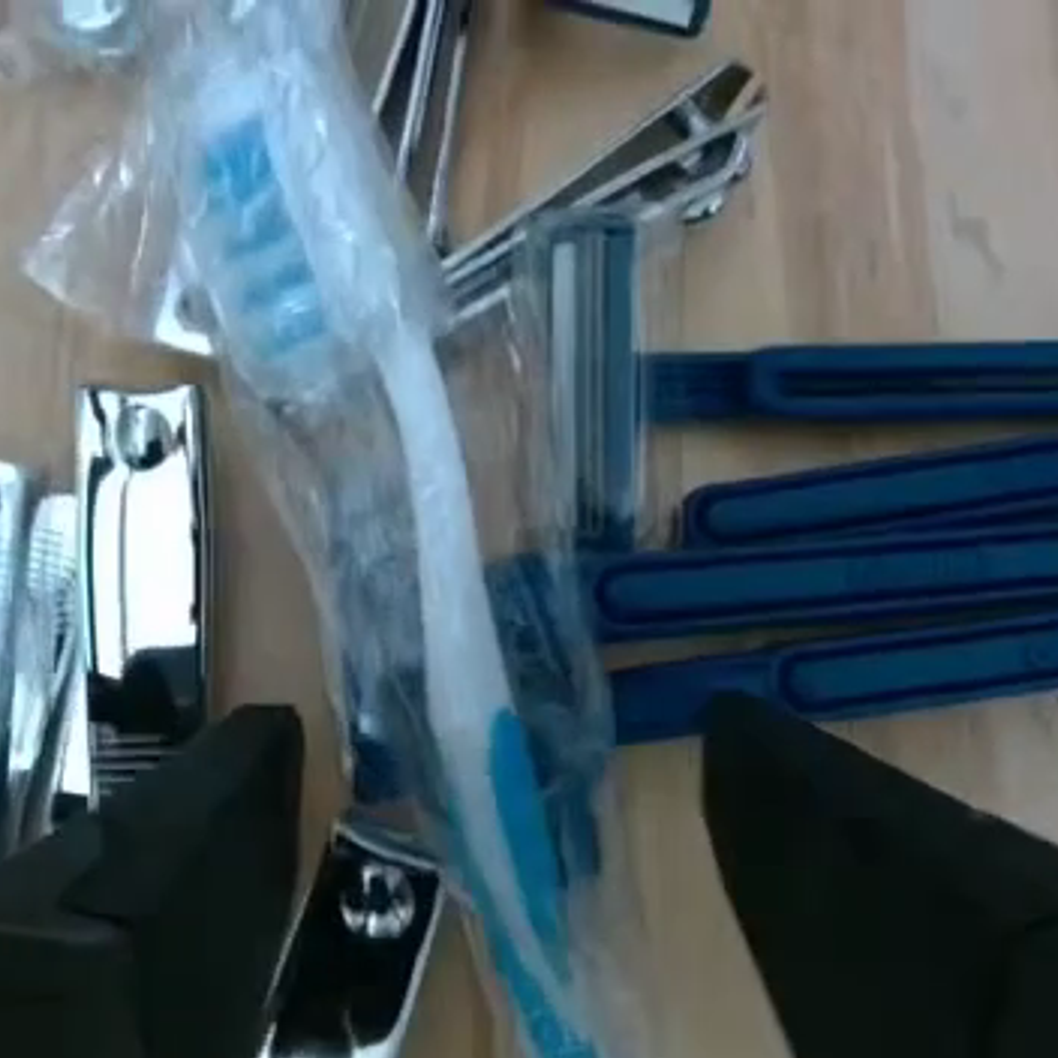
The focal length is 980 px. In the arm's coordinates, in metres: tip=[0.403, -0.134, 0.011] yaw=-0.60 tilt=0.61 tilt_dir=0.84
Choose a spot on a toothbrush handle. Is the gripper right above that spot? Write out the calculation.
Toothbrush handle: pixel (461, 722)
Where the gripper would land: (497, 720)
Offset right in the picture ≈ -0.004 m
Offset up in the picture ≈ -0.001 m
Picture right, in the arm's axes = (cos(yaw), sin(yaw)) = (cos(-0.60), sin(-0.60)) = (0.825, -0.565)
Picture up, in the arm's axes = (-sin(yaw), cos(yaw)) = (0.565, 0.825)
Move = offset right * picture right + offset up * picture up = -0.004 * (0.825, -0.565) + (-0.001) * (0.565, 0.825) = (-0.004, 0.001) m
New position = tip + move = (0.403, -0.134) + (-0.004, 0.001) = (0.399, -0.133) m
Length of the move = sqrt((-0.004)^2 + 0.001^2) = 0.004 m
Lined up (within 0.02 m)? 0.004 < 0.02, so yes
